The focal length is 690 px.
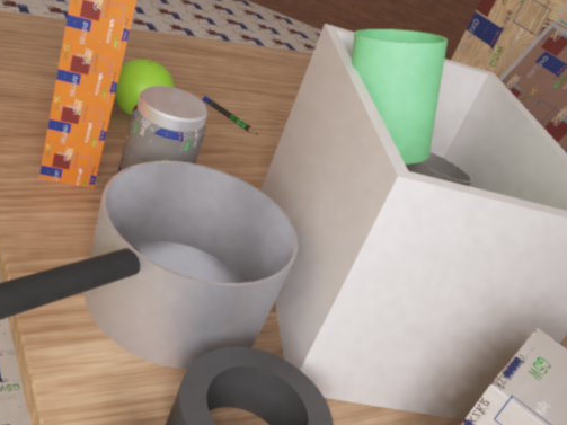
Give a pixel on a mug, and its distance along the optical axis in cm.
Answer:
(402, 83), 59.9 cm

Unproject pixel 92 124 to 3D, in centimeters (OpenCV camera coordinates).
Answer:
(-19.1, -8.8, 67.6)

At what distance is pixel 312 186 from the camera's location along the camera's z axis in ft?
2.081

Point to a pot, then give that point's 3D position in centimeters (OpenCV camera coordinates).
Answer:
[151, 297], at (-10.0, 6.4, 51.8)

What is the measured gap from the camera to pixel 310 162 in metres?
0.656

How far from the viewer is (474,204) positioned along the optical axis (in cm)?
48.7

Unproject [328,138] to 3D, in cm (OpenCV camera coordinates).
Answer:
(4.0, -6.7, 62.1)

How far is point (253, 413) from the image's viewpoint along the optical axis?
21.50 inches

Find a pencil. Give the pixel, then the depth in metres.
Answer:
[229,115], 0.963 metres

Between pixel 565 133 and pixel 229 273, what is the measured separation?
0.754 meters

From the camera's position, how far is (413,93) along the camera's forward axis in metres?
0.604

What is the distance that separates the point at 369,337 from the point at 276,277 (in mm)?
88

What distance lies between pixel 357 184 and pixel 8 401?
917 millimetres

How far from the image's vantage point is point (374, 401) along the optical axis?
0.598m

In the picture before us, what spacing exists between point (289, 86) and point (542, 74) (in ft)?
1.502

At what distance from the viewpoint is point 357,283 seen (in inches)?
20.38

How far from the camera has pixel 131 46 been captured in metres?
1.063
